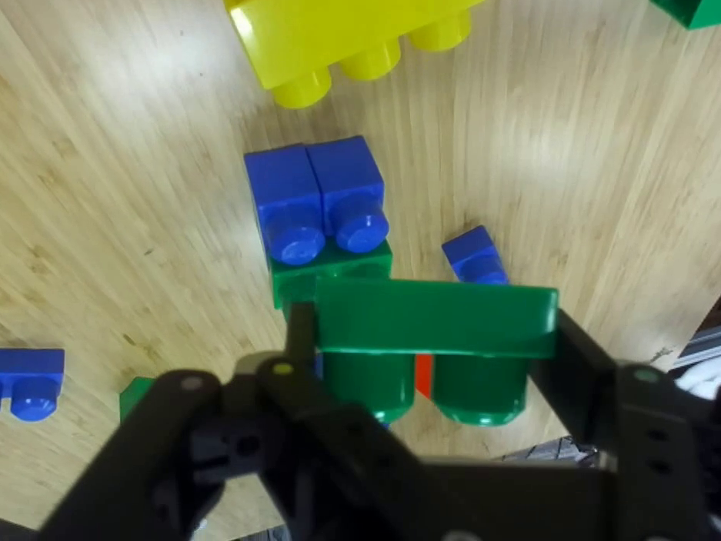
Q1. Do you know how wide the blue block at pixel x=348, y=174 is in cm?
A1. 3.0 cm

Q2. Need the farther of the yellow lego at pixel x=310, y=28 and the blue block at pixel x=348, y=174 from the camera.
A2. the blue block

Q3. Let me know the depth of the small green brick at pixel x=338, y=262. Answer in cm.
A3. 28.0 cm

